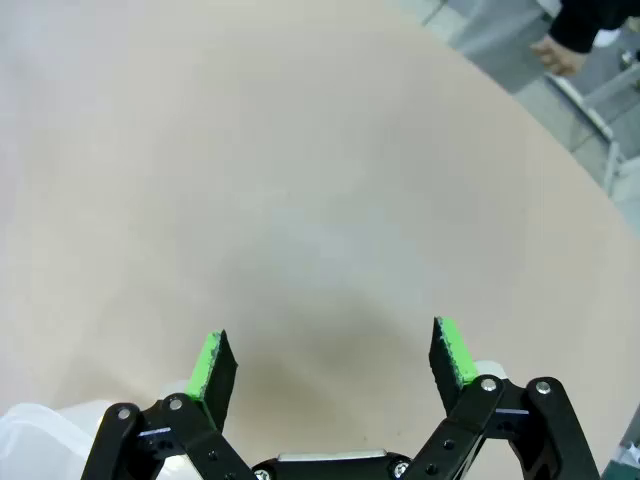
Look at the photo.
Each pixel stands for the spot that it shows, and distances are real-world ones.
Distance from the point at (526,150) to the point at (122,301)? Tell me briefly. The distance is about 36 cm.
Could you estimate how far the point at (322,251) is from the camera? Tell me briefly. Its depth is about 25 cm.
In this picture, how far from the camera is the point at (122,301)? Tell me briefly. Depth: 23 cm.
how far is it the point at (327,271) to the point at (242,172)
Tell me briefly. My estimate is 9 cm.
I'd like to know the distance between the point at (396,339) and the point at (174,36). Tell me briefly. Best guess: 30 cm.
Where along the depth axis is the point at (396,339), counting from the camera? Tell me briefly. The camera is 25 cm from the point at (396,339).
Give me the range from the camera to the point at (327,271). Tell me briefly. 25 cm or so.
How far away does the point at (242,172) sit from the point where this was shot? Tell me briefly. Estimated at 25 cm.
